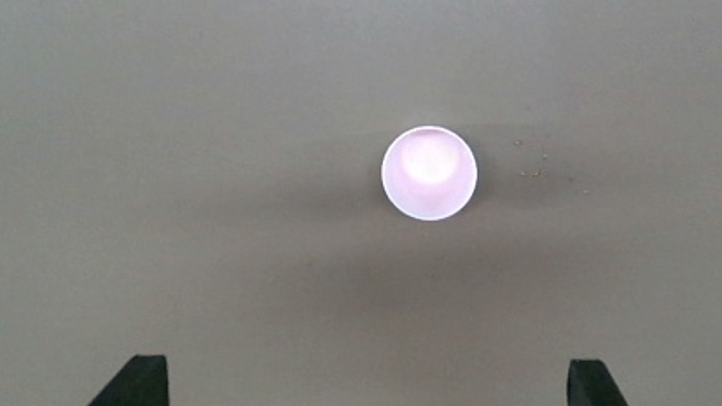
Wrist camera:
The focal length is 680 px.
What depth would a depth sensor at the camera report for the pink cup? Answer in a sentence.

The estimated depth of the pink cup from the camera is 59.6 cm.

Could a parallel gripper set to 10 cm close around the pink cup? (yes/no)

Yes.

